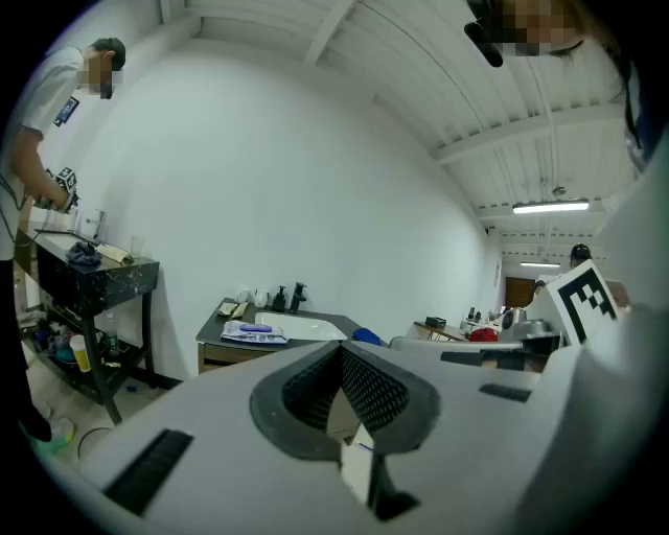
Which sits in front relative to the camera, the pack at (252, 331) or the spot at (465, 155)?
the pack at (252, 331)

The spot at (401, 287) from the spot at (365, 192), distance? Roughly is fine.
34 inches

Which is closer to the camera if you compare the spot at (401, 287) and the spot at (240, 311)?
the spot at (240, 311)

